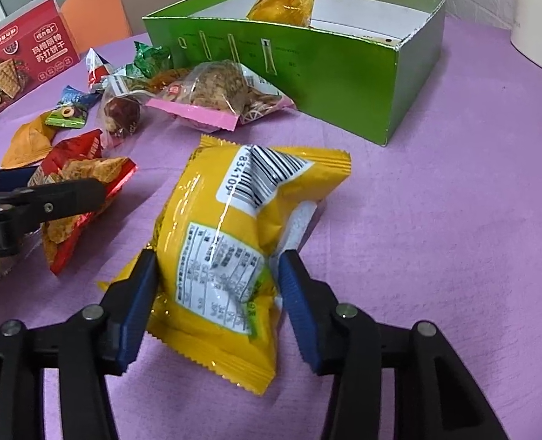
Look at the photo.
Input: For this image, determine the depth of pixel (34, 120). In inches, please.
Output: 8.3 in
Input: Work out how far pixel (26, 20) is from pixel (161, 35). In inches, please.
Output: 14.0 in
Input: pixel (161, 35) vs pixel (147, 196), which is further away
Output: Pixel (161, 35)
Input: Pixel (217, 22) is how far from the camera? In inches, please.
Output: 7.0 in
